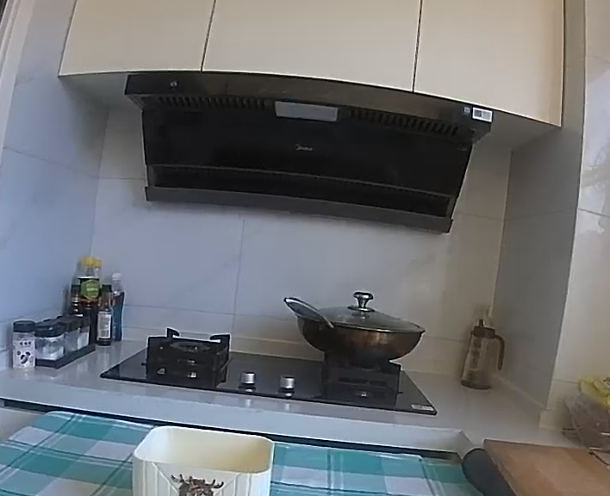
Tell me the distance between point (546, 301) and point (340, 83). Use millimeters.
715
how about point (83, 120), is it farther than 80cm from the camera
yes
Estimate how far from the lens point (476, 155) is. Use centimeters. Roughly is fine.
160
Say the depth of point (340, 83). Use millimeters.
1233
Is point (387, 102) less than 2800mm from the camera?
yes
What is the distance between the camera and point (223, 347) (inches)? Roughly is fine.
53
